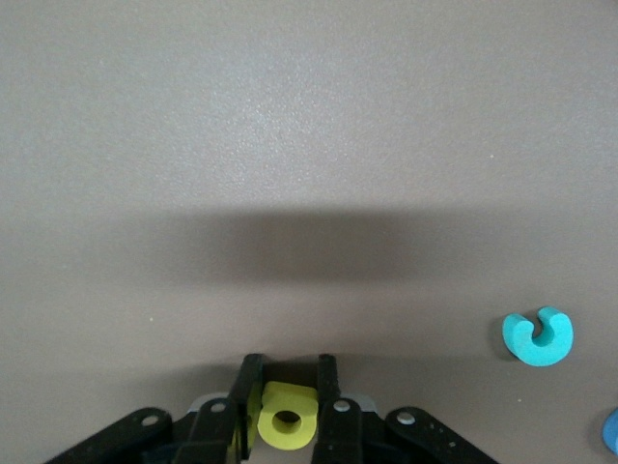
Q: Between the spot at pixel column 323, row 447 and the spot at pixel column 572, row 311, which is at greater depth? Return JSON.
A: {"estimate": "spot at pixel column 572, row 311"}
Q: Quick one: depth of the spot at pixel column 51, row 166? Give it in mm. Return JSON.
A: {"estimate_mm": 145}
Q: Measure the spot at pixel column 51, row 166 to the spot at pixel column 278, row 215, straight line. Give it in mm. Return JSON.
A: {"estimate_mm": 91}
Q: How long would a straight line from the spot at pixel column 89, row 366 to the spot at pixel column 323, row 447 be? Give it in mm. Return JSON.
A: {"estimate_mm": 116}
